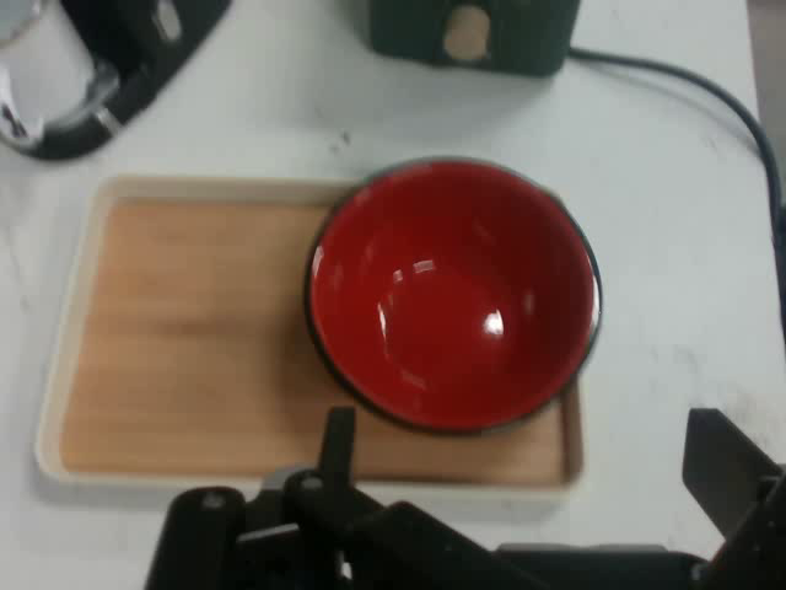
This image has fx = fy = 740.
**The red bowl at (452, 293): how wide? Measure in cm.**
15.4 centimetres

**Say the depth of the tray at (184, 332). Measure in cm.**
44.1 centimetres

